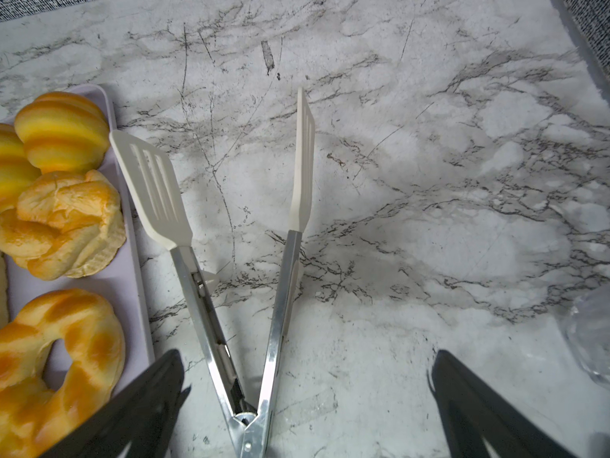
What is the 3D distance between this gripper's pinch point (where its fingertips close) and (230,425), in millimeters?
109

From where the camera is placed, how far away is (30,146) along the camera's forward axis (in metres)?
0.229

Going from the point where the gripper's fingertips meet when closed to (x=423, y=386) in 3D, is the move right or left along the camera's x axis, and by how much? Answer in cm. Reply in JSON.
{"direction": "right", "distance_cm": 8.0}

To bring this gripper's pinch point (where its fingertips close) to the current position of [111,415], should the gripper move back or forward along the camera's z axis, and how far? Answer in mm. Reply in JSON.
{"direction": "back", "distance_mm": 24}

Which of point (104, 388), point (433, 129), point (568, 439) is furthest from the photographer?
point (433, 129)

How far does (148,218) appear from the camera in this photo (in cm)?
17.5

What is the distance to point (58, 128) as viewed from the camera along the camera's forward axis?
0.747 feet

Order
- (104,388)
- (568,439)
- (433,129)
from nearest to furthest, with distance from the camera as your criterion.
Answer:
1. (568,439)
2. (104,388)
3. (433,129)

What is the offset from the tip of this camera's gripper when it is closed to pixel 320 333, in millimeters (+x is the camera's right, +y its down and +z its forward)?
(11, 25, 98)

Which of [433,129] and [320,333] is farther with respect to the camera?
[433,129]

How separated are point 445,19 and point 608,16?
6.81 inches

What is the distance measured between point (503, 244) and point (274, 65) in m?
0.263

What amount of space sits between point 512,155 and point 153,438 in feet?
0.908

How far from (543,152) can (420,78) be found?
119 millimetres

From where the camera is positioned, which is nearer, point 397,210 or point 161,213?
point 161,213

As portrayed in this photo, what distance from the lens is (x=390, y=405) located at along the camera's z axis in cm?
17.6

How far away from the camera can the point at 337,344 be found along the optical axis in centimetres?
19.0

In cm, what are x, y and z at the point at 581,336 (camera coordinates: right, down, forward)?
(17.3, 6.3, 15.9)

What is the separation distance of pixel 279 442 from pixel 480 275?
18.0cm

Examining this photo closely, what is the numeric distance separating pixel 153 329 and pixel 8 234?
0.121 metres

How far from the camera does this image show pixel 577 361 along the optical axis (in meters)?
0.166

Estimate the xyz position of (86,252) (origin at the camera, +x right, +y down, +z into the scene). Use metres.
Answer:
(-0.170, 0.017, 0.204)

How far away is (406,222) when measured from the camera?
205 mm

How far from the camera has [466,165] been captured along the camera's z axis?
0.689 ft

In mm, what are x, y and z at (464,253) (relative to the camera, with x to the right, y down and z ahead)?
(122, 17, 193)

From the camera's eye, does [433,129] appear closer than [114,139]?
No

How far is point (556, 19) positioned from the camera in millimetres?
233
